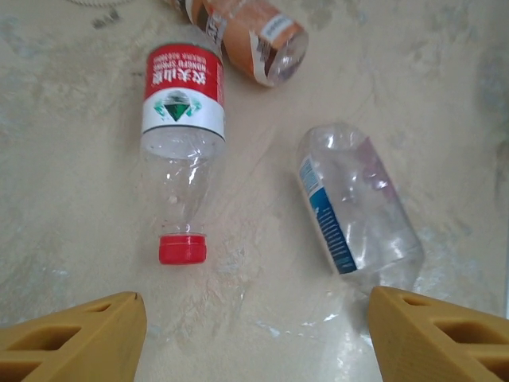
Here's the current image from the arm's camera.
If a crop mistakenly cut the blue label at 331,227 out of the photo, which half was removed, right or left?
right
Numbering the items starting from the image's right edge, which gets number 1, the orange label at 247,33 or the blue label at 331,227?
the blue label
